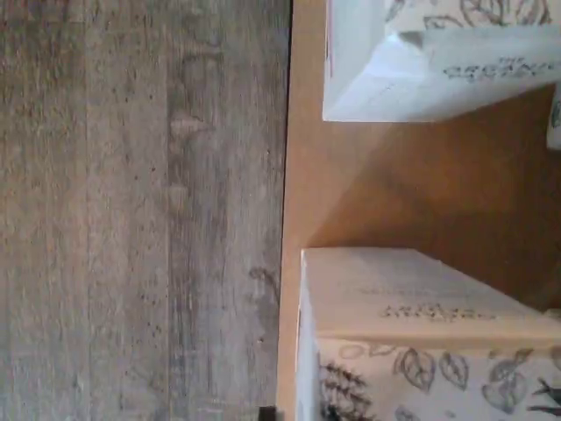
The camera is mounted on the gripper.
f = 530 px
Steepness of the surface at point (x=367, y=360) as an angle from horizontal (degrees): 11
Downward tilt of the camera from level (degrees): 85
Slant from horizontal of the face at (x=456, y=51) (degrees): 78
